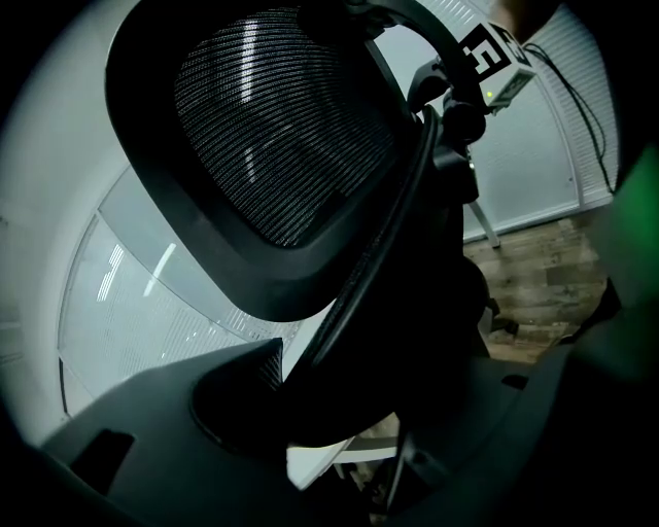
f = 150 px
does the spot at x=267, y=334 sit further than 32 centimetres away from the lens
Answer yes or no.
yes
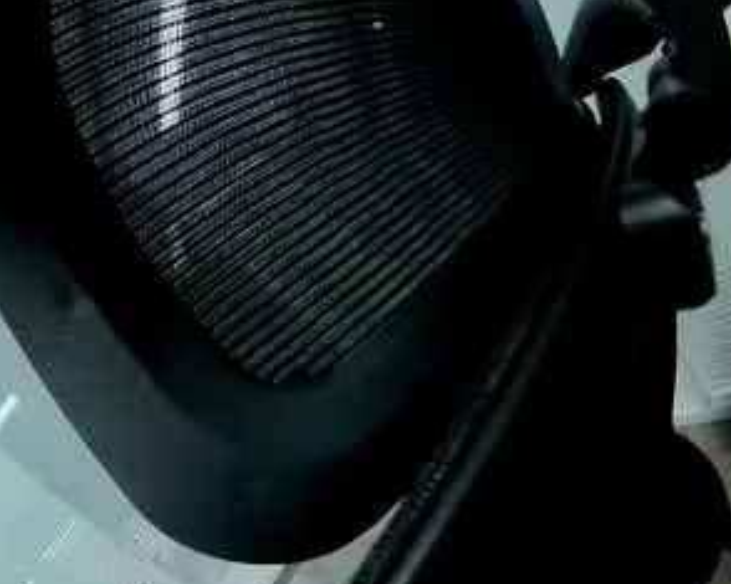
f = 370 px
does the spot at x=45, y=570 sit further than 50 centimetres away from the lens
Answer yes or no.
yes
